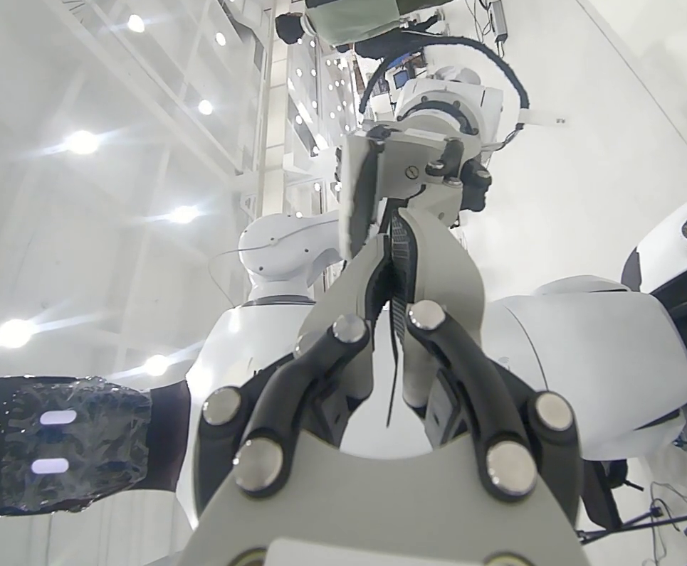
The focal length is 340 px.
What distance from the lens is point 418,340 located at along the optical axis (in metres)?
0.087

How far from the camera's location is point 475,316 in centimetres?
9.9

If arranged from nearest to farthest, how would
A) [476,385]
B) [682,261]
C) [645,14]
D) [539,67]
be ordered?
[476,385] < [645,14] < [682,261] < [539,67]

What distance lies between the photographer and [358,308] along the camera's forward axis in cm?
10.2

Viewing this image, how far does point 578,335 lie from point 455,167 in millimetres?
321

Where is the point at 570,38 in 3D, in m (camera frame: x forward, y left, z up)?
(1.341, -1.087, 1.160)

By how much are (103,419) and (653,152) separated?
163.3 centimetres

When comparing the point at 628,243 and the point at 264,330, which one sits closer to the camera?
the point at 264,330

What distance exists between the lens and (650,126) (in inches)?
39.62

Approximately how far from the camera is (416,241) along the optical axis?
11.0cm

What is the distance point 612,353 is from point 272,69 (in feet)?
22.776

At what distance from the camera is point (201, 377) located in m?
0.462

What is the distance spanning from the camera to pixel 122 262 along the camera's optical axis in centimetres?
422.7

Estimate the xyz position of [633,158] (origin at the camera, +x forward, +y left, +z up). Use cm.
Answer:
(114.0, -113.6, 47.7)

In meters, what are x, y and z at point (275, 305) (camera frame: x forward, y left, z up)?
(0.442, 0.079, -0.026)

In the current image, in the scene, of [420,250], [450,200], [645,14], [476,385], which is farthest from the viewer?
[645,14]

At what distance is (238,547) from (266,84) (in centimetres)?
696.7

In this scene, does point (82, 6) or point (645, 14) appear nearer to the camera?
point (645, 14)

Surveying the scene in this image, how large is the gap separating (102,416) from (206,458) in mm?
456

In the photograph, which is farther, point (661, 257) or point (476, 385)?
point (661, 257)

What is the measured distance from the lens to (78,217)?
377.4 cm

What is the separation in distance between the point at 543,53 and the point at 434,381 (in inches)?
91.36

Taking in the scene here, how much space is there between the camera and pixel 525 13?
1714mm
